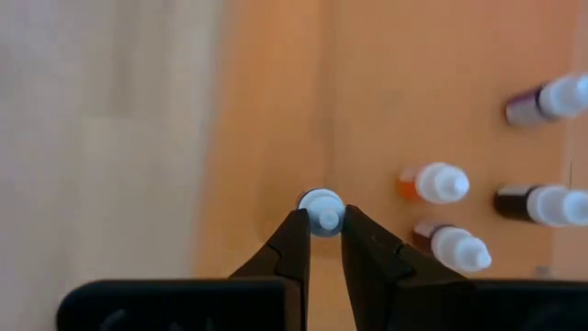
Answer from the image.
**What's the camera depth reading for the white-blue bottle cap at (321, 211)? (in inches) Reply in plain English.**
The depth is 4.1 inches.

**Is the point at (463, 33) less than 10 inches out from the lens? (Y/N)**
Y

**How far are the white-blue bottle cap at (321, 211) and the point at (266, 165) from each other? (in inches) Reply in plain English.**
I get 2.3 inches.

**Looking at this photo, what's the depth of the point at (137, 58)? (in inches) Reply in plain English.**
6.1 inches from the camera.

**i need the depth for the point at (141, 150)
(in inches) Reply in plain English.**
Depth: 6.0 inches.

